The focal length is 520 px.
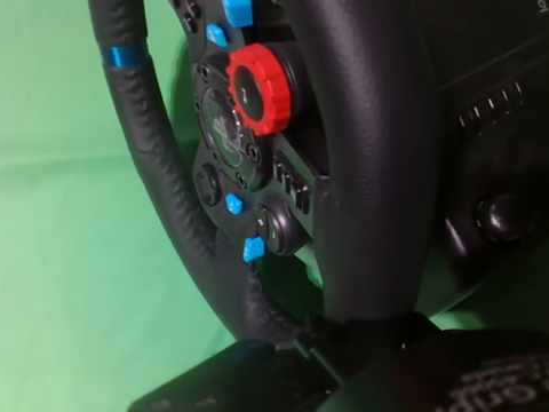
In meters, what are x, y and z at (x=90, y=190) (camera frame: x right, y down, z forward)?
(-0.157, -0.013, 0.445)

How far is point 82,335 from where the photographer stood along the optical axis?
43.9 cm

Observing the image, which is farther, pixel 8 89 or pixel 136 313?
pixel 8 89

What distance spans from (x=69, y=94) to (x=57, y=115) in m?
0.02

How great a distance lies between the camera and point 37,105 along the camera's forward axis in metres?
0.46

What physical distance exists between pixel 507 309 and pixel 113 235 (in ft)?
1.03

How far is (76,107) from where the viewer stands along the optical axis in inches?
17.82

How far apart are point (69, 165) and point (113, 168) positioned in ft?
0.14

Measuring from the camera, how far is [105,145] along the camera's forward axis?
17.40 inches

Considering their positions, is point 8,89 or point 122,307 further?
point 8,89

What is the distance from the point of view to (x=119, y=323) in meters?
0.43

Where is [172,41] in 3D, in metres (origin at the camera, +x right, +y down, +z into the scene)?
(-0.086, -0.138, 0.436)

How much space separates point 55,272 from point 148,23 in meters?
0.23

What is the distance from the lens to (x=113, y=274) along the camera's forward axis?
1.434 feet

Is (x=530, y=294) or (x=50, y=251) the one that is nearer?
(x=530, y=294)

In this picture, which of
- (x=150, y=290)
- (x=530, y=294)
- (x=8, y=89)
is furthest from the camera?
(x=8, y=89)

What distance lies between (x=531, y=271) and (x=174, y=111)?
301 mm

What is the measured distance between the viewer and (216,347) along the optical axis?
0.41m

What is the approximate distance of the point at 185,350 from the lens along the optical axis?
0.42m

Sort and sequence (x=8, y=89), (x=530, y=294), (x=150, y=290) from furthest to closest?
(x=8, y=89) > (x=150, y=290) > (x=530, y=294)

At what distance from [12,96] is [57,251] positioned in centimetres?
14.6

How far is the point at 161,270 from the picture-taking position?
0.43 meters

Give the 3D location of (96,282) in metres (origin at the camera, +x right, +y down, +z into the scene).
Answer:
(-0.151, 0.064, 0.440)
